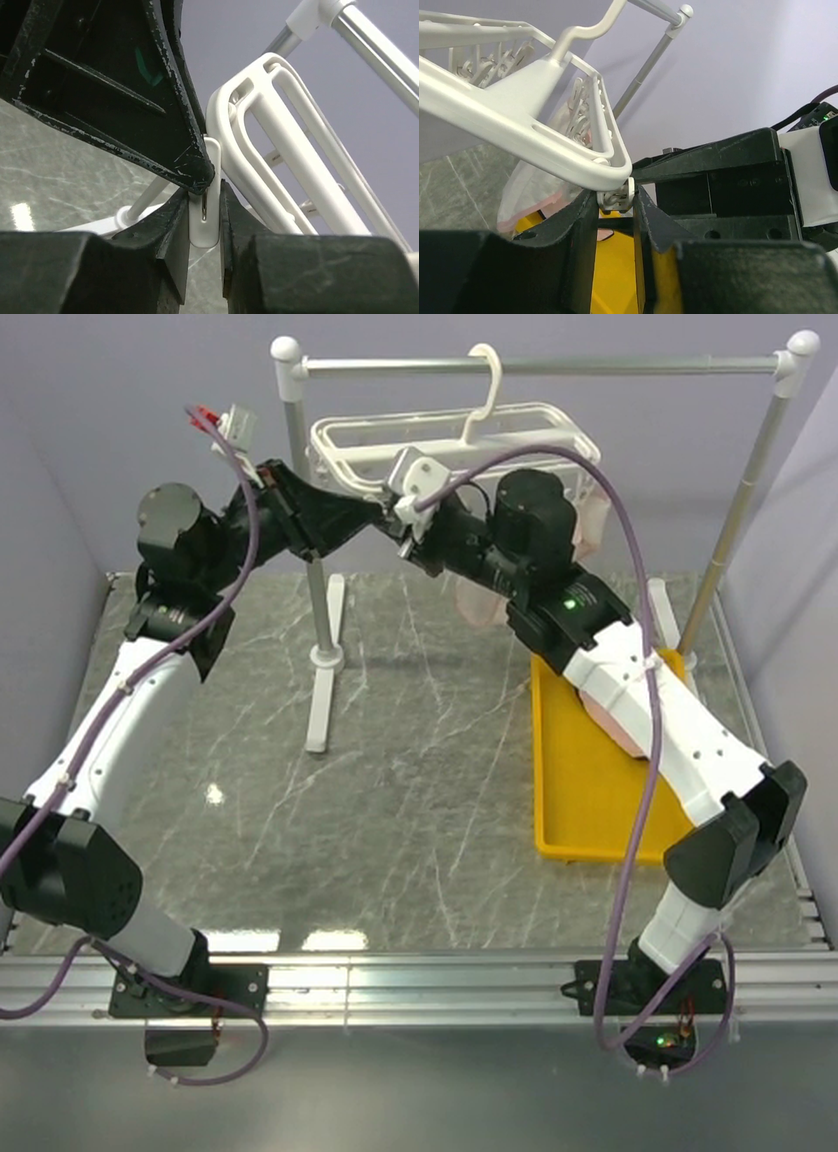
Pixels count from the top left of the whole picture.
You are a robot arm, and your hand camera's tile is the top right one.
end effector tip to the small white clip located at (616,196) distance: 5 millimetres
